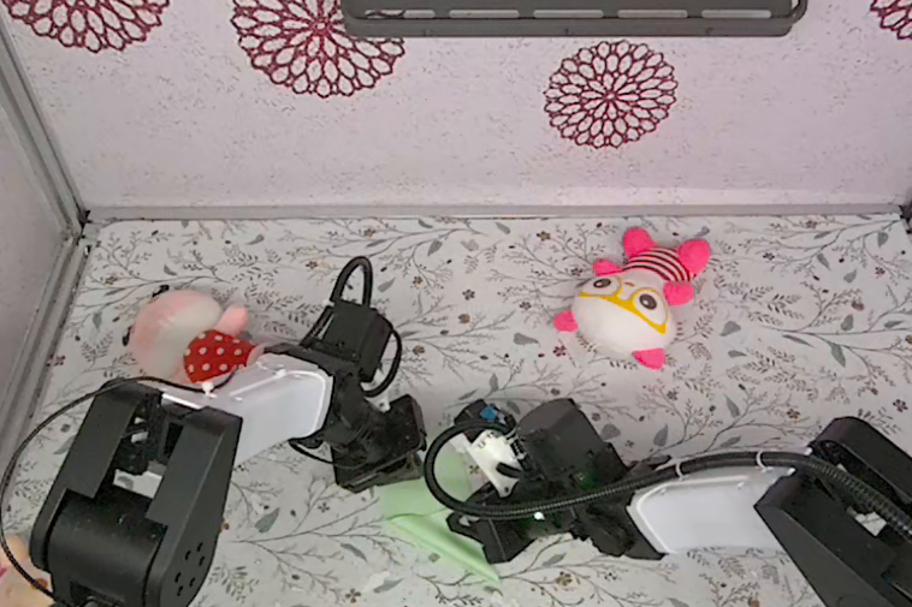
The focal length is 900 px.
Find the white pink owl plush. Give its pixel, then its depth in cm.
(627, 310), 103.0 cm
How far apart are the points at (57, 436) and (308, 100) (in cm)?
50.3
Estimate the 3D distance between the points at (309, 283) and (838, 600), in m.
0.78
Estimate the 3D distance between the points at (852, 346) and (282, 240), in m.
0.74
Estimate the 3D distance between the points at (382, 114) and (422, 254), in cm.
19.0
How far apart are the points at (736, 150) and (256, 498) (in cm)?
77.5
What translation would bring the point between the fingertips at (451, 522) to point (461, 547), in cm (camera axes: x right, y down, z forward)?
1.0, 1.9, -2.6
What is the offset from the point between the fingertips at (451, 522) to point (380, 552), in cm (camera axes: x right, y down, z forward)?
-7.3, 2.6, -1.8
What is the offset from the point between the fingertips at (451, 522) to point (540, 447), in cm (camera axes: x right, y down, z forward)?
8.0, -10.4, -15.3
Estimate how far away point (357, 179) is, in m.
1.25
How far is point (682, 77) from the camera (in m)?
1.14
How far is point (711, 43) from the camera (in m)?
1.09
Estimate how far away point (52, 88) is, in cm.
112.1
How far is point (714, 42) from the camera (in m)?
1.09
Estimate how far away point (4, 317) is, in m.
1.10
